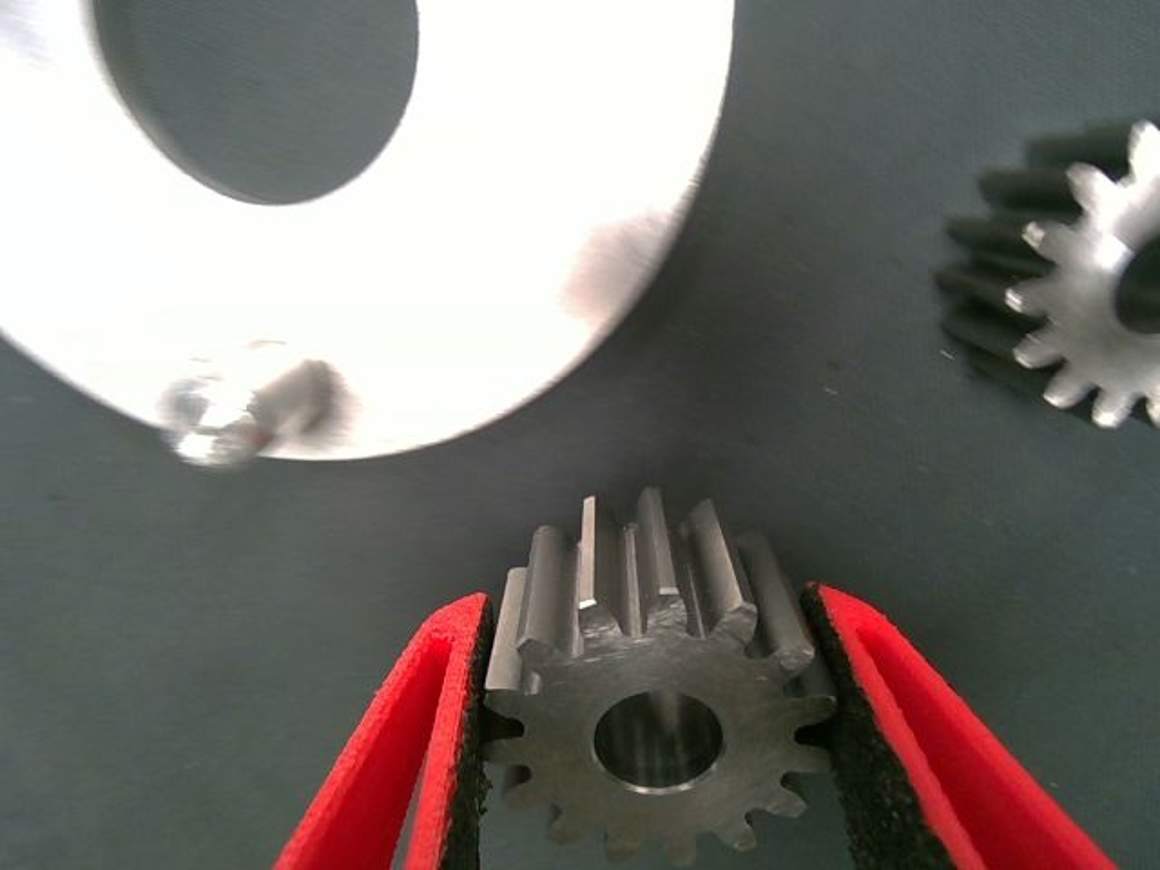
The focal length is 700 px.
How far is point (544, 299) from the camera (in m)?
0.113
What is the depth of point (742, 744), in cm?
8.2
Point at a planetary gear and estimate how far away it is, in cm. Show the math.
Pixel: (655, 675)
Edges: (489, 661), (831, 691)
Size in pixels = √((831 - 489)² + (691 - 661)²) = 343 px
Physical size ≈ 3.9 cm
Depth = focal length · physical size / size in pixels = 700 · 3.9 / 343 = 8.0 cm
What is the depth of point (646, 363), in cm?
12.3
